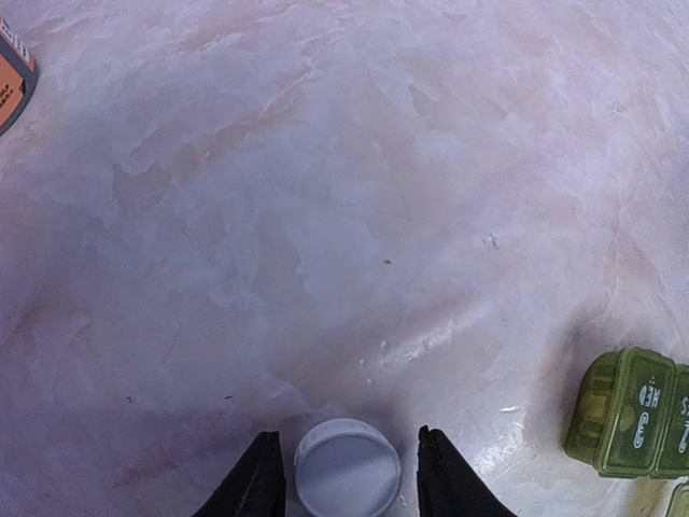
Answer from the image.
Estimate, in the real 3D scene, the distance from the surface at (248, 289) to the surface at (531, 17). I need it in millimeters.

184 mm

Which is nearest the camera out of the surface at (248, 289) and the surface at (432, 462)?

the surface at (432, 462)

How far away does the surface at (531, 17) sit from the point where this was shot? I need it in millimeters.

150 mm

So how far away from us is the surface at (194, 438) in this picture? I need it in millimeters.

97 mm

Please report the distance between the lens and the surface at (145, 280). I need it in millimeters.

106 mm

